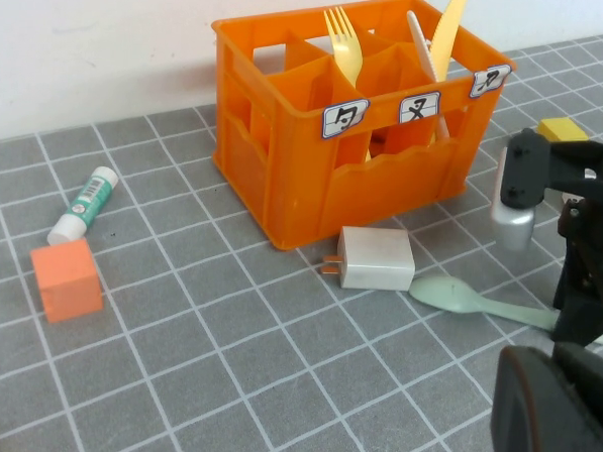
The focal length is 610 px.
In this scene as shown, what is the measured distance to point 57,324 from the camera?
1.378 feet

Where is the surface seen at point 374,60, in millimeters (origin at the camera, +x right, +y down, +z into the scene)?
(59, -134, 497)

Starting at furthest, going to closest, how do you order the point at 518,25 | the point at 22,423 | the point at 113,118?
the point at 518,25 > the point at 113,118 > the point at 22,423

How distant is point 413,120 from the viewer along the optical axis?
1.630 ft

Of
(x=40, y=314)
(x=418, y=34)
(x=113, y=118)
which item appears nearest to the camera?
(x=40, y=314)

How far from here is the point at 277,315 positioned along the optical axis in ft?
1.468

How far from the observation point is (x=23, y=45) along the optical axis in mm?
522

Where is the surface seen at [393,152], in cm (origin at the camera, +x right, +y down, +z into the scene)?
(7.9, -6.3, 52.2)

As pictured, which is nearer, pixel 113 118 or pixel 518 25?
pixel 113 118

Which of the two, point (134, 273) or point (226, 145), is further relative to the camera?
point (226, 145)

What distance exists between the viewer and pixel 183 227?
19.77 inches

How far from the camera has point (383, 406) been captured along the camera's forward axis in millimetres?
402

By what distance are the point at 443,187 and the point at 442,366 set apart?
0.187 m

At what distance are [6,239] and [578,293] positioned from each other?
414mm

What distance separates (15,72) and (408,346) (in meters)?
0.402

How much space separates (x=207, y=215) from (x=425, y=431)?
0.246m

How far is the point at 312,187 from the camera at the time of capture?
1.518 ft

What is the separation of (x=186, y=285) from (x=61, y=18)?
25.4cm

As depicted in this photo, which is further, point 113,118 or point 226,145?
point 113,118

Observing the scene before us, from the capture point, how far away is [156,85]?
1.968 feet

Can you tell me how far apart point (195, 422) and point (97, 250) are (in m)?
0.167

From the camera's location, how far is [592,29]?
2.835 ft

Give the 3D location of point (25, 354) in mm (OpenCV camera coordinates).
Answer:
(-179, 84, 401)
